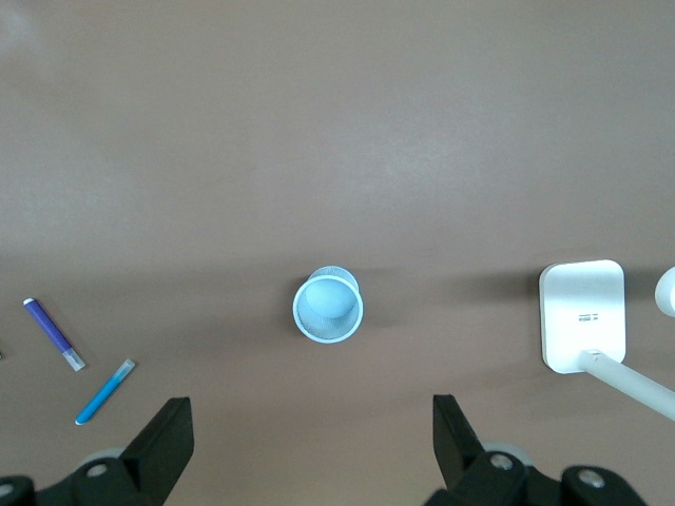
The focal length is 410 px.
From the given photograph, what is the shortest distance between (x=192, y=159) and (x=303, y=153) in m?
0.16

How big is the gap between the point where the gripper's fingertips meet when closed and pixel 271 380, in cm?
49.5

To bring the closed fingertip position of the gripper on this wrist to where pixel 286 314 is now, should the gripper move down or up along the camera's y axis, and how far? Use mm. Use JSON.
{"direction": "down", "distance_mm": 31}

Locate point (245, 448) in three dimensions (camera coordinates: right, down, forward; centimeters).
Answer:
(-15.1, 30.9, 64.7)

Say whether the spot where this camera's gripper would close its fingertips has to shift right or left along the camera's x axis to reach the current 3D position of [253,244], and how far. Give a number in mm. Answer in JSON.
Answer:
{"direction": "left", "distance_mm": 117}

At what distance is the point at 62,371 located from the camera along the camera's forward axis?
63.6 centimetres

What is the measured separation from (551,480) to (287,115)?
555mm

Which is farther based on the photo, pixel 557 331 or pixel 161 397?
pixel 161 397

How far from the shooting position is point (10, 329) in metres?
0.63

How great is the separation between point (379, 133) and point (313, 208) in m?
0.14

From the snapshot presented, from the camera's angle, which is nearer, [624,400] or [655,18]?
[655,18]

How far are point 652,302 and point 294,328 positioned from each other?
1.762 feet

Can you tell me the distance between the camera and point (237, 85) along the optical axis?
575 mm

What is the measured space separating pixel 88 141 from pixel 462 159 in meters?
0.54

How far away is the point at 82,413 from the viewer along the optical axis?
2.072ft

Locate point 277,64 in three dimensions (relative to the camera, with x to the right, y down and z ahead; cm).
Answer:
(-8.7, -26.7, 57.0)

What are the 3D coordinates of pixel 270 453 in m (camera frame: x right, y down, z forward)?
(-0.111, 0.318, 0.647)

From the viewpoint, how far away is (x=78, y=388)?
2.096 ft

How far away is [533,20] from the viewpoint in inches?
21.90

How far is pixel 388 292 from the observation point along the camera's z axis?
610 mm

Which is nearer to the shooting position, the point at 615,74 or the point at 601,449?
the point at 615,74

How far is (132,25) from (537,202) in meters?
0.63

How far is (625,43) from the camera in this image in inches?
21.98

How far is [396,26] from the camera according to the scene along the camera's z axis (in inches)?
22.07

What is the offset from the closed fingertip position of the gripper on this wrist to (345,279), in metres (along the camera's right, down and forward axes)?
(0.018, -0.027, 0.373)
